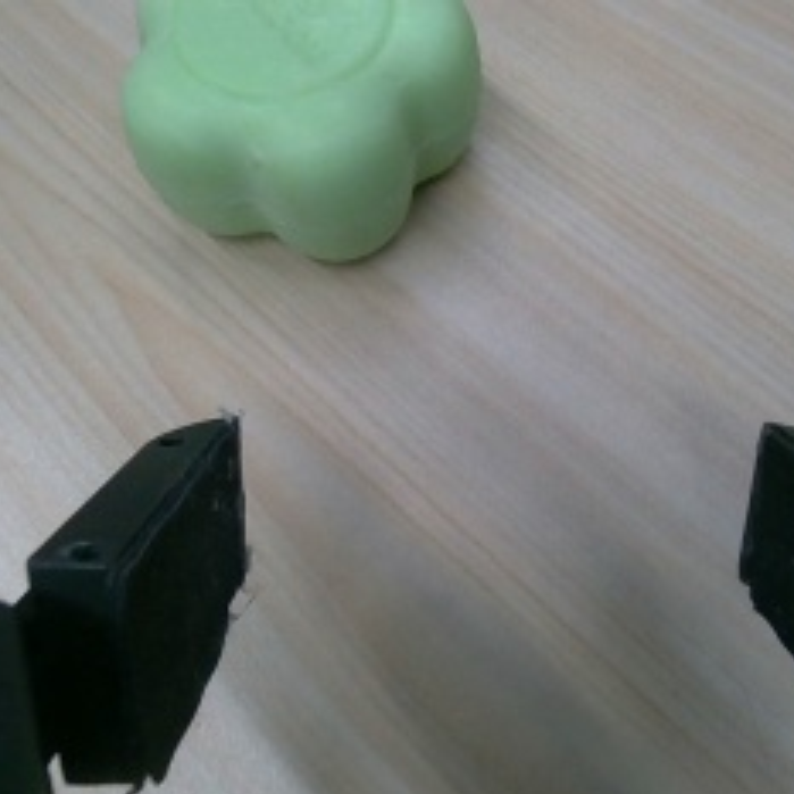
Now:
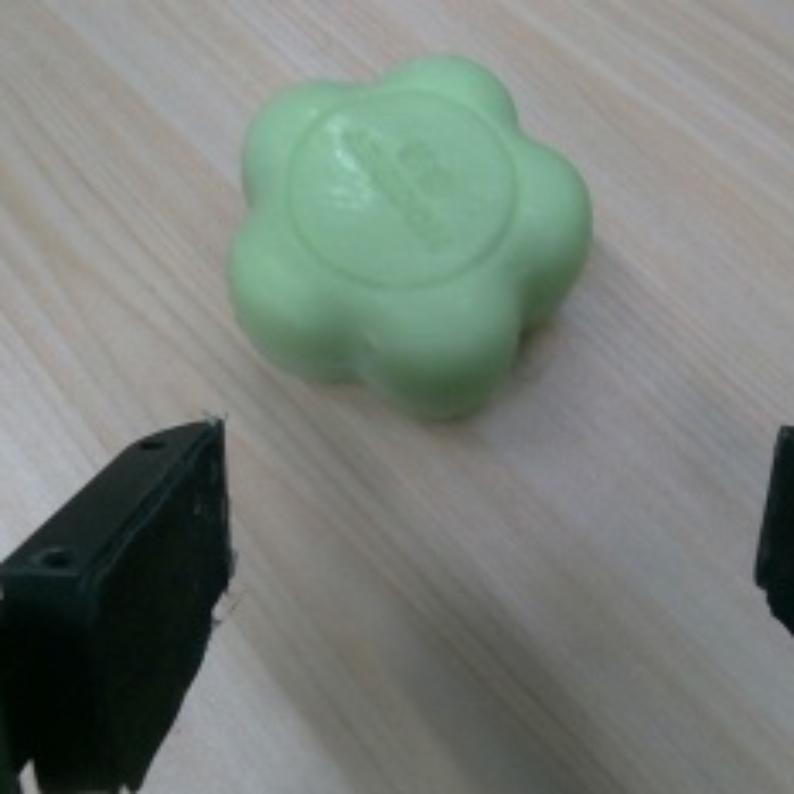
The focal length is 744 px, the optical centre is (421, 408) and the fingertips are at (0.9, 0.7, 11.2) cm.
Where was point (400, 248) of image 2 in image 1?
[279, 63]
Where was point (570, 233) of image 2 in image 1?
[449, 46]
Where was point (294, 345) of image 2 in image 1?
[190, 175]
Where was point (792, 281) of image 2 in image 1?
[703, 120]
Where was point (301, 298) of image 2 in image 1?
[188, 120]
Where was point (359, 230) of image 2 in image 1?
[239, 48]
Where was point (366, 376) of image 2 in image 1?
[266, 210]
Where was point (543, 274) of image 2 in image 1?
[425, 89]
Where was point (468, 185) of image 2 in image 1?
[344, 3]
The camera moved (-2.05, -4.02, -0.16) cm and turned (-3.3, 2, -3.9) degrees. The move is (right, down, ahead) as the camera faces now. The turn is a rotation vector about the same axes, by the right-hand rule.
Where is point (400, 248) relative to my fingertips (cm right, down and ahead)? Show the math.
In image 1: (279, 63)
Lens distortion: small
With the camera's turn undone = (279, 63) rotated by (3.3, -2, 3.9) degrees = (274, -3)
Parallax in y = -3 - 248 = -251 px
Pixels from centre = -3 - 408 = -411 px
Depth = (focal length * move down - pixels from centre * move ahead) / parallax = (744 * (-4.02) - (-411) * (-0.16)) / (-251) = (-2990.88 - 65.76) / (-251) = -3056.64 / (-251) = 12.2 cm
Right of the camera = (x - centre x) * depth / focal length = (400 - 421) * 12.2 / 744 = -0.3 cm
Down from the camera = (y - centre y) * depth / focal length = (248 - 408) * 12.2 / 744 = -2.6 cm
From the fingertips = (right, down, depth) - fingertips = (-0.3, -2.6, 12.2) - (0.9, 0.7, 11.2) = (-1.2, -3.3, 1.0) cm
Between the fingers? no
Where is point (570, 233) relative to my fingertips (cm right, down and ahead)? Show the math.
In image 1: (449, 46)
Lens distortion: small
With the camera's turn undone = (449, 46) rotated by (3.3, -2, 3.9) degrees = (450, -6)
Parallax in y = -6 - 233 = -239 px
Pixels from centre = -6 - 408 = -414 px
Depth = (focal length * move down - pixels from centre * move ahead) / parallax = (744 * (-4.02) - (-414) * (-0.16)) / (-239) = (-2990.88 - 66.24) / (-239) = -3057.12 / (-239) = 12.8 cm
Right of the camera = (x - centre x) * depth / focal length = (570 - 421) * 12.8 / 744 = 2.6 cm
Down from the camera = (y - centre y) * depth / focal length = (233 - 408) * 12.8 / 744 = -3.0 cm
From the fingertips = (right, down, depth) - fingertips = (2.6, -3.0, 12.8) - (0.9, 0.7, 11.2) = (1.7, -3.7, 1.6) cm
Between the fingers? no
